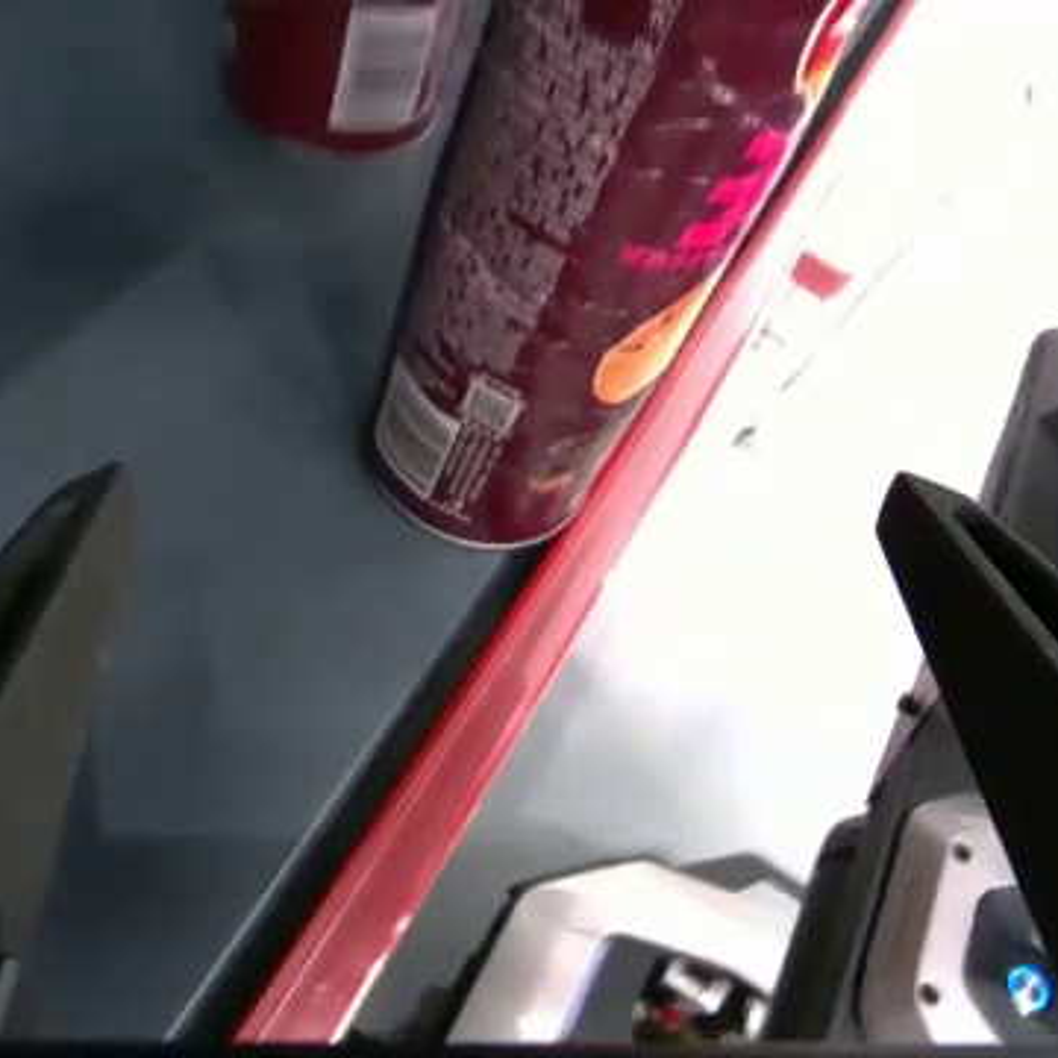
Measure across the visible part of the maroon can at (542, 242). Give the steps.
Real span ≈ 5.8 cm
Opposite edges: (436, 211), (710, 291)
Apparent span = √((710 − 436)² + (291 − 211)²) = 285 px
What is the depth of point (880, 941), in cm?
37.4
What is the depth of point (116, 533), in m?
0.118
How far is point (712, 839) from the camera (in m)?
1.240
